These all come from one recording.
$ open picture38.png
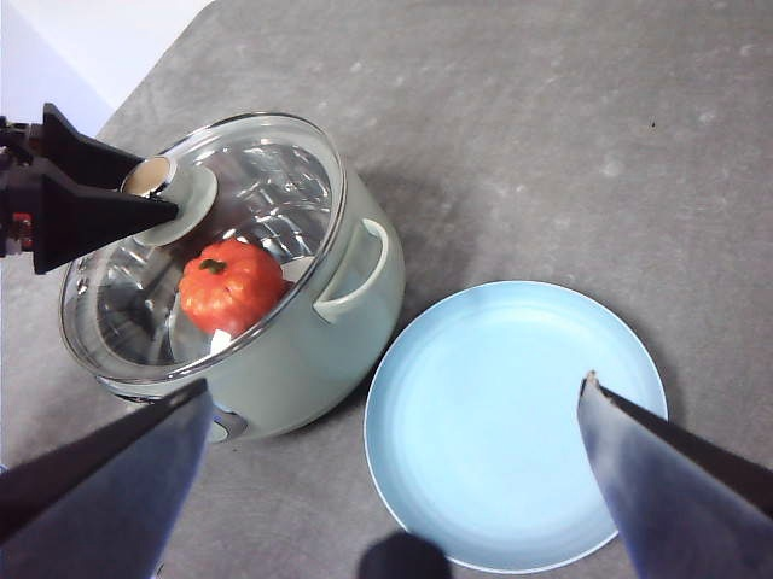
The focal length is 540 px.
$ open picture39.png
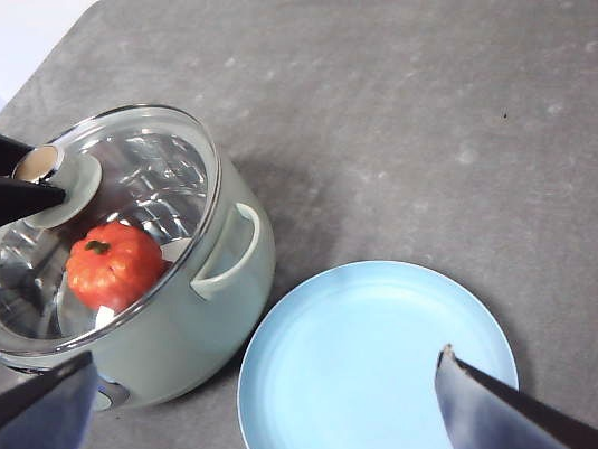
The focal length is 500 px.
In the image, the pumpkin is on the left.
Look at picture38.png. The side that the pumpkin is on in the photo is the left.
